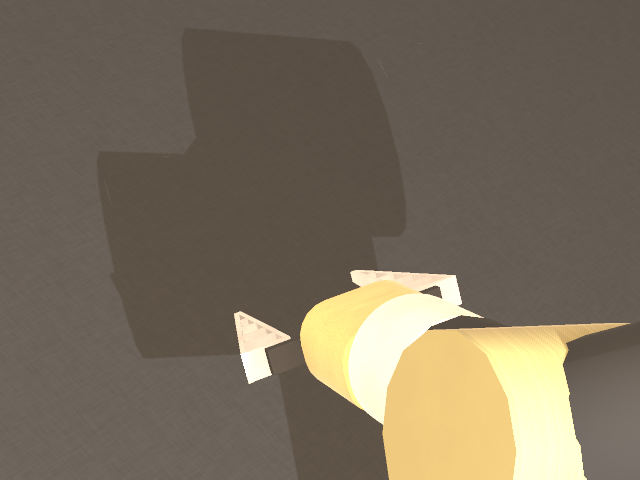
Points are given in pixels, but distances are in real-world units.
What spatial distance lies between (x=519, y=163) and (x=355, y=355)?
605 mm

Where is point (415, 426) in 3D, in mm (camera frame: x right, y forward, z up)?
(38, 572, -73)

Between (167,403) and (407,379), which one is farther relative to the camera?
(167,403)

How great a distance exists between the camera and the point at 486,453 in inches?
20.98

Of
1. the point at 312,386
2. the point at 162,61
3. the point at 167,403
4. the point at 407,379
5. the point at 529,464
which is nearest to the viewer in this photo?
the point at 529,464

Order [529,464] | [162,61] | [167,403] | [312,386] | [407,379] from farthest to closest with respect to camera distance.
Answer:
[162,61], [312,386], [167,403], [407,379], [529,464]

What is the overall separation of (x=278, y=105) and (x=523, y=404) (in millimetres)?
673

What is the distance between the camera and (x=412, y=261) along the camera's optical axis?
3.616 ft

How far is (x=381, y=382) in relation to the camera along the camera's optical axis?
0.645 meters

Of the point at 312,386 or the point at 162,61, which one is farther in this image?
the point at 162,61

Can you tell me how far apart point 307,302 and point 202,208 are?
10.4cm

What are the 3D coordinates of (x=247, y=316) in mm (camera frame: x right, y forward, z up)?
(-40, 809, -43)

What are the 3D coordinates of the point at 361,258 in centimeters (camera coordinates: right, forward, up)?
(3.1, 108.1, -1.4)

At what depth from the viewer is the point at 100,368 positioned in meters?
0.913

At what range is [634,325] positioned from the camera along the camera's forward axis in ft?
1.775

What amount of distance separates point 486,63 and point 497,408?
84.2cm

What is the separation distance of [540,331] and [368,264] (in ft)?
1.699

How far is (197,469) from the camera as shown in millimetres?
889

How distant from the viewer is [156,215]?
40.41 inches

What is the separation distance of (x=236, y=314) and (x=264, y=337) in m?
0.066

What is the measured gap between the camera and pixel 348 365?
684 millimetres

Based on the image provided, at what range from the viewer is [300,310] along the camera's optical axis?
3.341 ft
